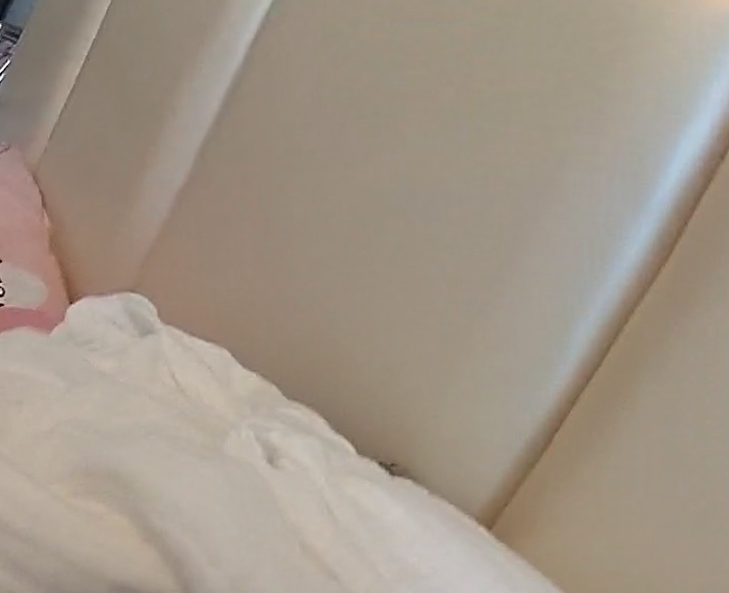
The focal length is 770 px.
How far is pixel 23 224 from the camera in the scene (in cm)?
86.6

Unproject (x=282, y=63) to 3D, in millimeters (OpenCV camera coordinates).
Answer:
(-65, -200, 642)

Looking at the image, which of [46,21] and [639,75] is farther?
[46,21]

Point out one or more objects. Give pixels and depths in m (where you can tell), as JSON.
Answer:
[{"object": "white garment", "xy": [41, 500]}, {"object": "headboard", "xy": [497, 240], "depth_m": 0.432}]

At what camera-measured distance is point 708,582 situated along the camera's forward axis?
0.307m

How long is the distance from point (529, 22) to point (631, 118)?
0.348ft

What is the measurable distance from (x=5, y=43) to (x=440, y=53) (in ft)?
4.380

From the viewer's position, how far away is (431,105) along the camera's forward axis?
49.9cm

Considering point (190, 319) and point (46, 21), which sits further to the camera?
point (46, 21)

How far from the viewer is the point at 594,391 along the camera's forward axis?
376 mm

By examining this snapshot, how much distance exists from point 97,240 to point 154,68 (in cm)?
20.8

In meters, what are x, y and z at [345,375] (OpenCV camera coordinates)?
(-0.012, 0.049, 0.491)

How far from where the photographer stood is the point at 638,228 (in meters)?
0.372

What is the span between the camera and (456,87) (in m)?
0.487

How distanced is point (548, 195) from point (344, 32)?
0.256 m

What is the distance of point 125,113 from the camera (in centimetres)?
86.7

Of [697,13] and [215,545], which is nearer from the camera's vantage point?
[215,545]

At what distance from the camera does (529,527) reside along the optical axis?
1.245 feet
